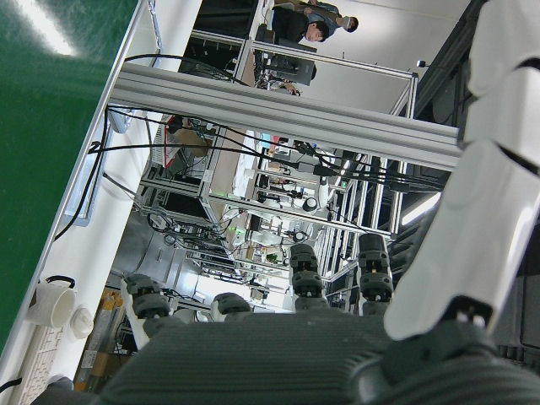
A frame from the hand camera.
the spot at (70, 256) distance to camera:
38.5 inches
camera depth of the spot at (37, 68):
12.6 inches
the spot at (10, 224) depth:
13.0 inches
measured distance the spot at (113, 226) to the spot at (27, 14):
38.1 inches
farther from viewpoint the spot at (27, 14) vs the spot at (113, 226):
the spot at (113, 226)
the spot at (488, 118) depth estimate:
3.7 inches
